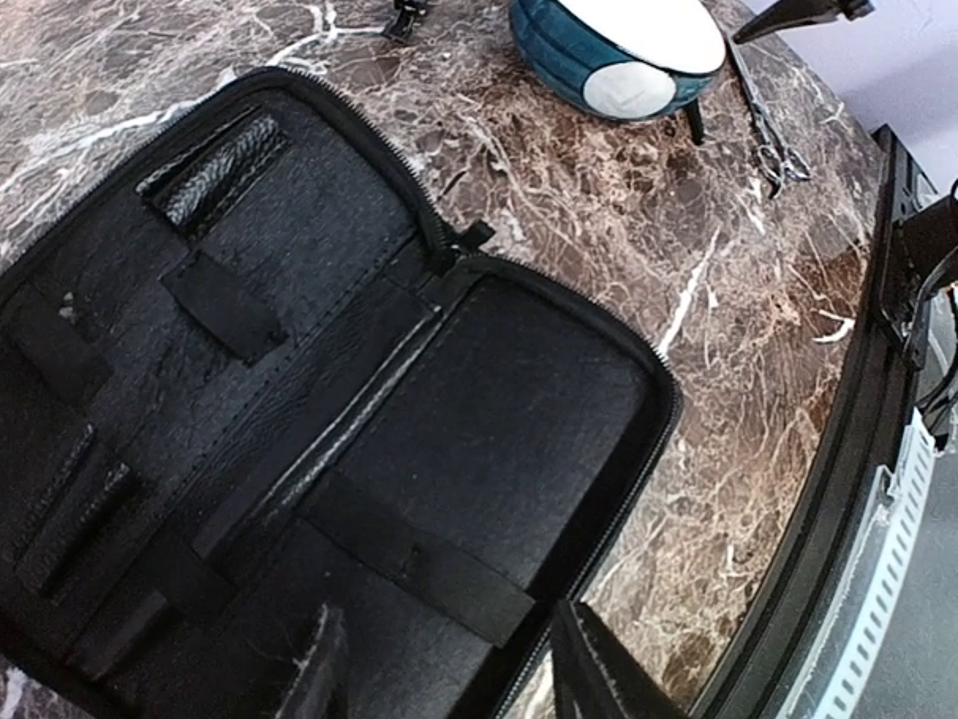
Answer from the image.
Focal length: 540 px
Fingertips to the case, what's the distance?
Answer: The fingertips are 9.2 cm from the case.
